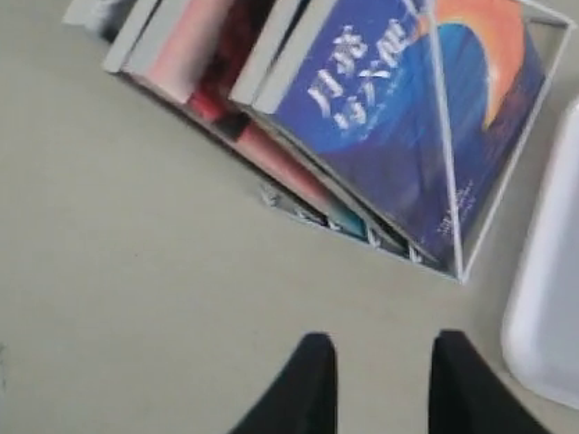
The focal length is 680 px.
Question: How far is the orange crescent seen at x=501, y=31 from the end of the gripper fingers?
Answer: 29.4 centimetres.

